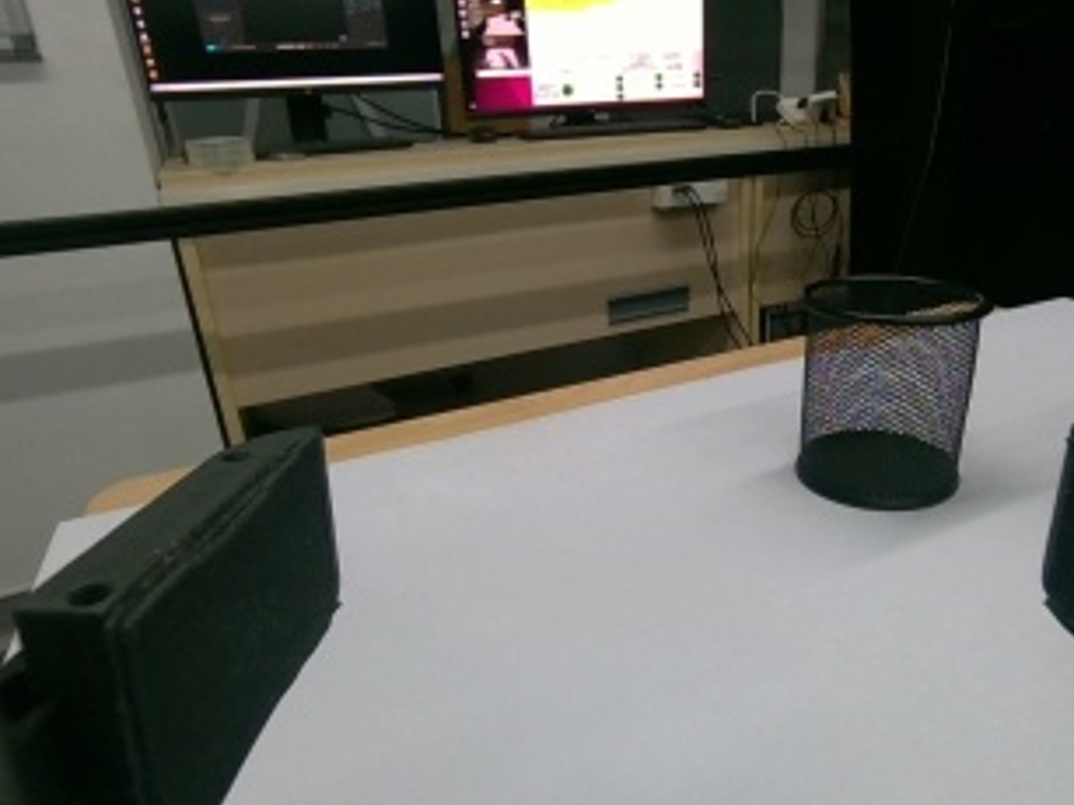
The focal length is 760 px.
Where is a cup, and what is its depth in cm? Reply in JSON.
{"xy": [890, 323], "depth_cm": 33.5}
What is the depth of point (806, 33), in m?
5.162
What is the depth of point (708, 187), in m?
1.647
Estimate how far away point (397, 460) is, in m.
0.452
